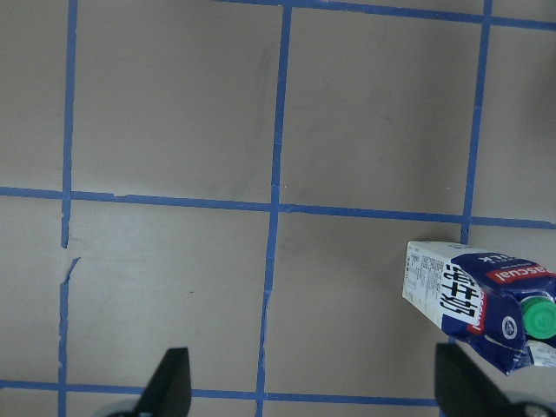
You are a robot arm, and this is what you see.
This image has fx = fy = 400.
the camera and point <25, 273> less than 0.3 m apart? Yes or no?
No

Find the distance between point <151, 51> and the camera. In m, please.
Maybe 0.465 m.

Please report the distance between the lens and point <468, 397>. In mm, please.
119 mm from the camera.

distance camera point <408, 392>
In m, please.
0.516 m or so.

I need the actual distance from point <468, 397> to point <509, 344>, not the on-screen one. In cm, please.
It's about 24.5 cm.

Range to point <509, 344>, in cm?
I'd say 32.1 cm.

